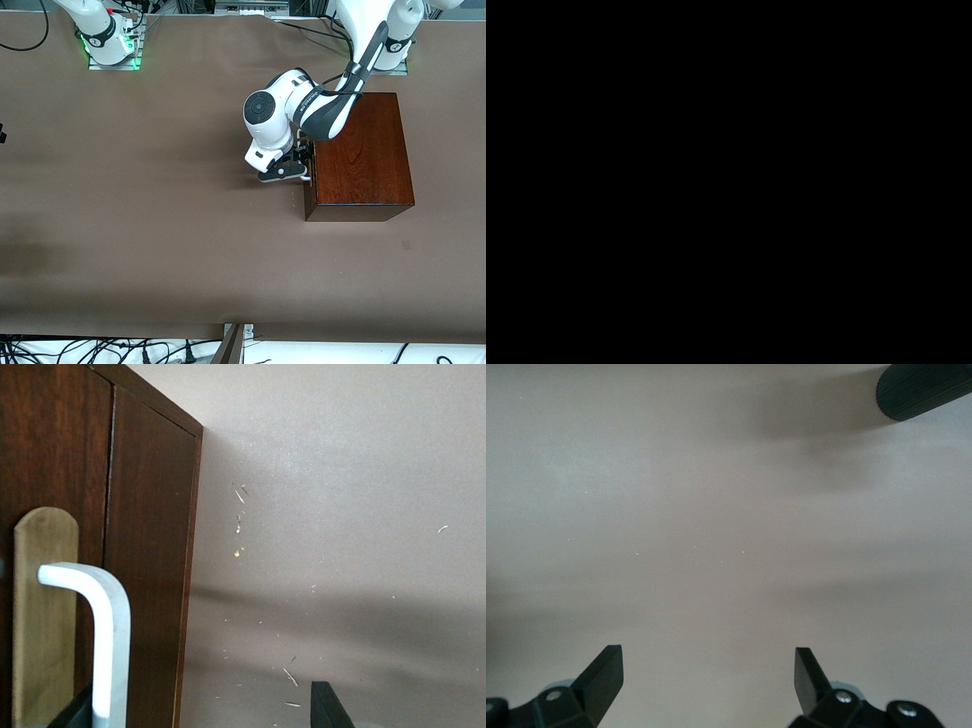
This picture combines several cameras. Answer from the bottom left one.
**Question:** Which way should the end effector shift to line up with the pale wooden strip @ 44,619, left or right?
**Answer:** Easy: left.

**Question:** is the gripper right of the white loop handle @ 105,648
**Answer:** yes

